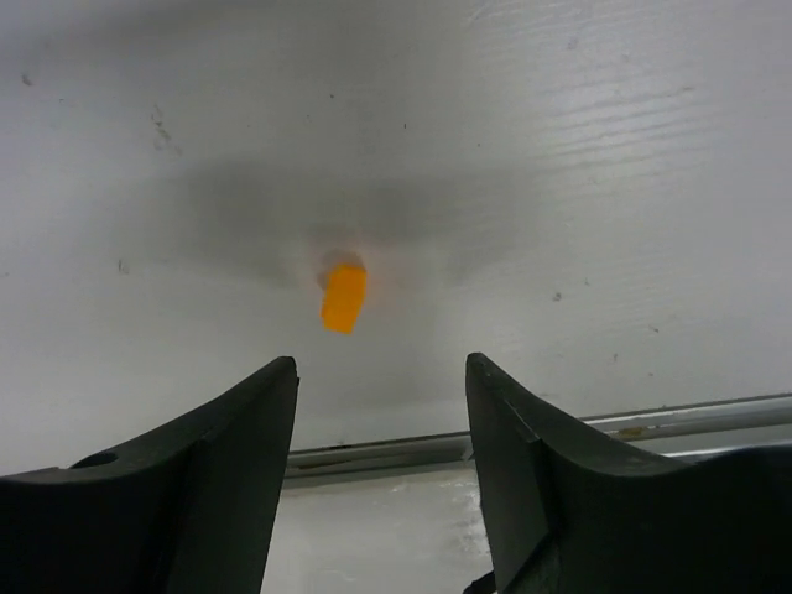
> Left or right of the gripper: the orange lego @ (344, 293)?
left
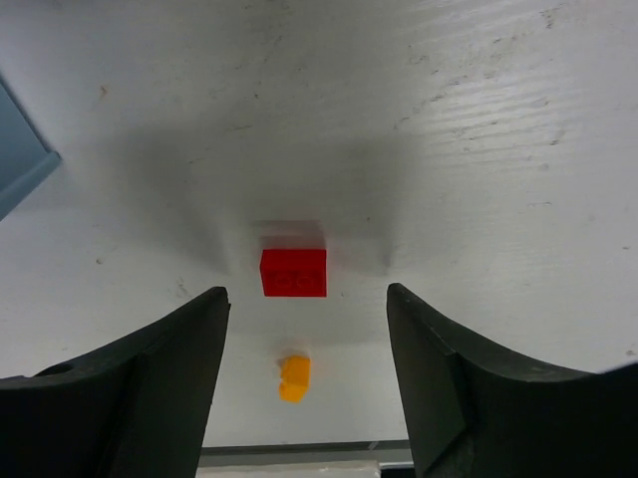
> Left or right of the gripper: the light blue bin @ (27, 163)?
left
